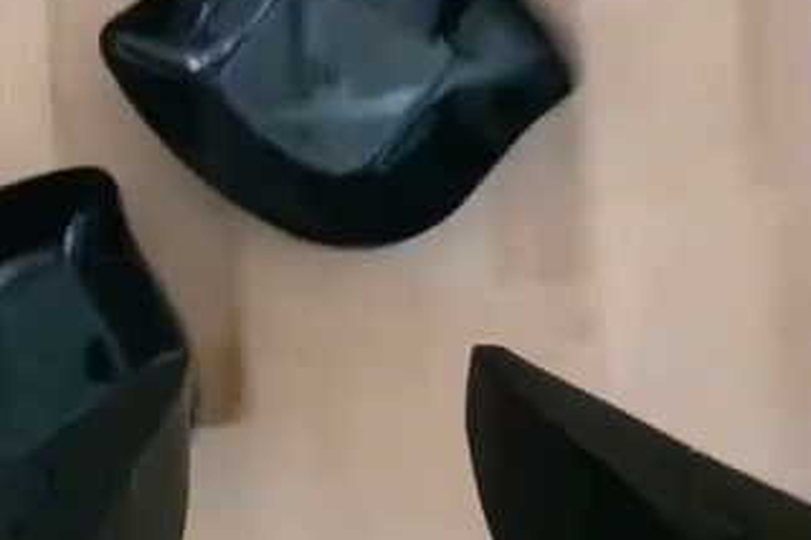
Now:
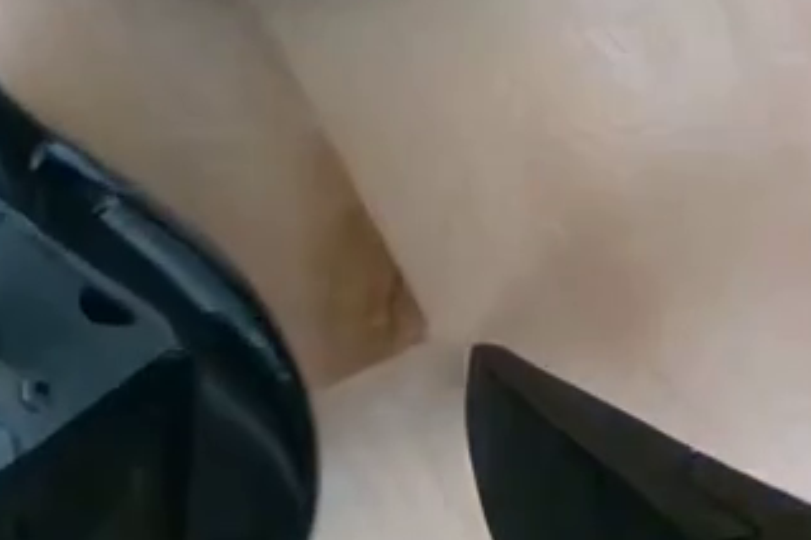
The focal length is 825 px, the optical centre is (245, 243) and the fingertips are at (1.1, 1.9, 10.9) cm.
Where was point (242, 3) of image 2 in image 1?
[235, 246]
